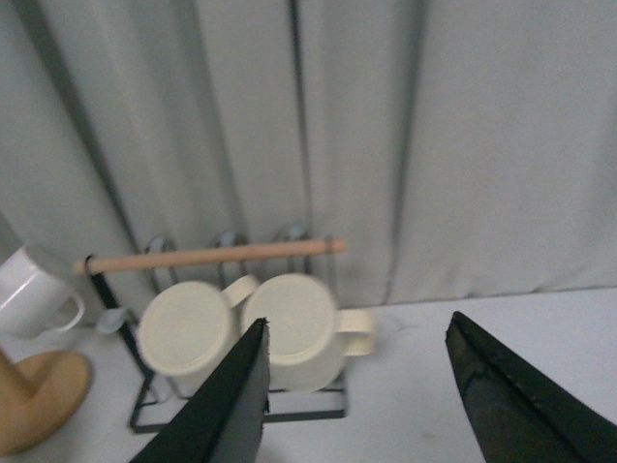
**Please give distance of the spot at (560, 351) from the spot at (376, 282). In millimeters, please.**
221 mm

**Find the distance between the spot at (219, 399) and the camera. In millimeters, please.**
70 mm

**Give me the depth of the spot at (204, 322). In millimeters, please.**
296 mm

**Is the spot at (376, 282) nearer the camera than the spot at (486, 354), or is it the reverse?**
the spot at (486, 354)

